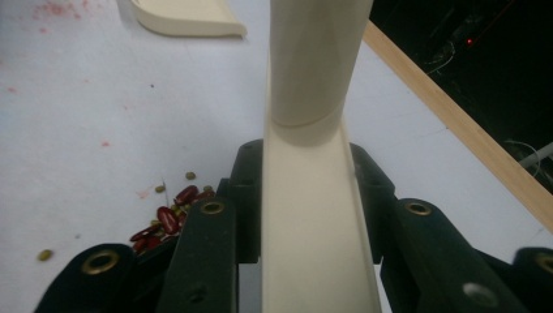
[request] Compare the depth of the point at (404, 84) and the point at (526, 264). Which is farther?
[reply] point at (404, 84)
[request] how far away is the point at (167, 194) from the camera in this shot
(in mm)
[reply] 169
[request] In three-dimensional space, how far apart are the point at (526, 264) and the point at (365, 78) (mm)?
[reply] 282
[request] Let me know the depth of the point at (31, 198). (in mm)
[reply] 147
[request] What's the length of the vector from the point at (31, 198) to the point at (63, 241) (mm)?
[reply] 31
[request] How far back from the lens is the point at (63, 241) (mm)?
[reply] 139
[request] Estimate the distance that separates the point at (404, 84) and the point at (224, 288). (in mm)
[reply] 344
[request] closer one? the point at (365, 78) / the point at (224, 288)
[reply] point at (224, 288)
